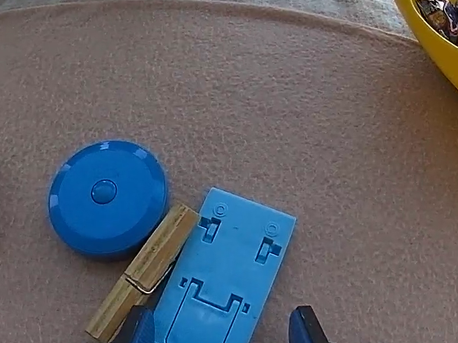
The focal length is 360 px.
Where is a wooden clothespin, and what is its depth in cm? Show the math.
Location: (143, 273)
Opposite edges: (96, 340), (192, 208)
Span in the image = √((192 - 96)² + (340 - 208)²) = 163 px
Real span ≈ 6.0 cm
Distance = focal length × real span / span in the image = 360 × 6.0 / 163 = 13.3 cm
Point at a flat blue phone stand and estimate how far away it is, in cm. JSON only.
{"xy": [225, 284], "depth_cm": 13.0}
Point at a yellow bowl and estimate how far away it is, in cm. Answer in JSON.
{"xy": [451, 64], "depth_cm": 13.8}
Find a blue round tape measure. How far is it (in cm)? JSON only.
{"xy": [107, 200], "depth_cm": 13.3}
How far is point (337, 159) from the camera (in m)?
0.159
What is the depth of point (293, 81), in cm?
17.4
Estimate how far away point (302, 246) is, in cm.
14.3
